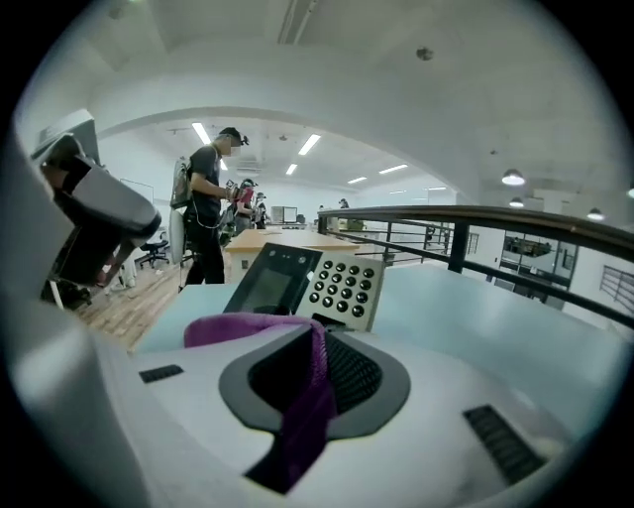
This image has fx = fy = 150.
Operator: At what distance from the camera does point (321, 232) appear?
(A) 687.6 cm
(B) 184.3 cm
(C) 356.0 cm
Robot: (B) 184.3 cm
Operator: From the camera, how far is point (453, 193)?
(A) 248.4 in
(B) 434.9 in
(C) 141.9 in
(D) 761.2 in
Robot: (C) 141.9 in
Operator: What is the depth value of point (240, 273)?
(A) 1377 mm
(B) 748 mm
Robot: (B) 748 mm
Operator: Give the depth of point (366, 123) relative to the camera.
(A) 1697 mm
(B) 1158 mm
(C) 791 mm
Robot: (A) 1697 mm
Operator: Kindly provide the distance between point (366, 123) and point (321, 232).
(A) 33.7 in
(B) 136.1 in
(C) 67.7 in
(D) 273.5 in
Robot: (C) 67.7 in
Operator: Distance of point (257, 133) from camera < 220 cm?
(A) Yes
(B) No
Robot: (B) No
